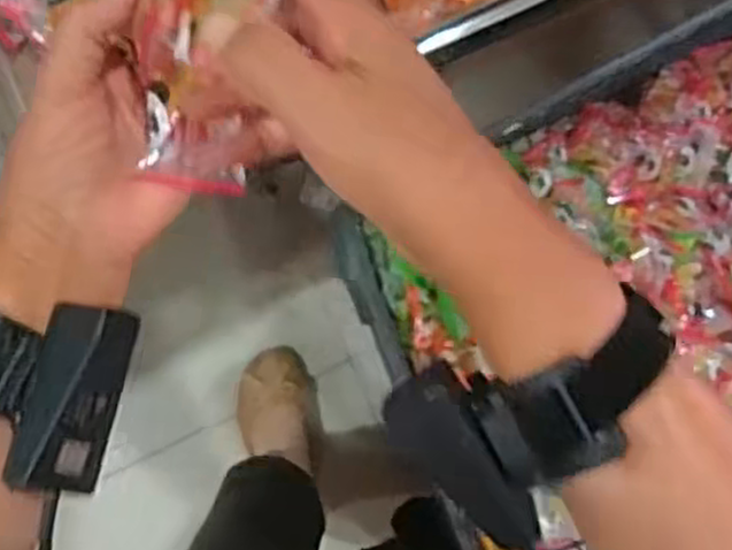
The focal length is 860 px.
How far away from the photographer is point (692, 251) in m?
0.825

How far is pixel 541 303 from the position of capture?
27.7cm

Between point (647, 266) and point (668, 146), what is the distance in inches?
4.86

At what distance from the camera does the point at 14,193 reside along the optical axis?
365mm

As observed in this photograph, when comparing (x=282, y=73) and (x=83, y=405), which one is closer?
(x=282, y=73)

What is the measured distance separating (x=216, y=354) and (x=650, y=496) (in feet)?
3.382

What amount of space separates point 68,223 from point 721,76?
0.665 metres

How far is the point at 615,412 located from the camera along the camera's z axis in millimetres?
274

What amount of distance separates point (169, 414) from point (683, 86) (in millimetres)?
808

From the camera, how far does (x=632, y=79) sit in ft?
2.651

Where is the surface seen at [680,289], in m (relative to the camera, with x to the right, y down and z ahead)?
(0.294, 0.012, 0.801)

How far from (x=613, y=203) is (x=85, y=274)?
23.17 inches

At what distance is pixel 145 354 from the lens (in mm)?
1203

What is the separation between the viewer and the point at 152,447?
122.0cm

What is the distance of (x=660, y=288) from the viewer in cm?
76.8

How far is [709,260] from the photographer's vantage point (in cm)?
81.8

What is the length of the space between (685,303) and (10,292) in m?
0.622

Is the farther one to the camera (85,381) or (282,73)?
(85,381)

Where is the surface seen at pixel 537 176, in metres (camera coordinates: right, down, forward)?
(0.160, -0.093, 0.794)

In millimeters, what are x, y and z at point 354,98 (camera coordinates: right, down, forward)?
(-4, -61, 292)
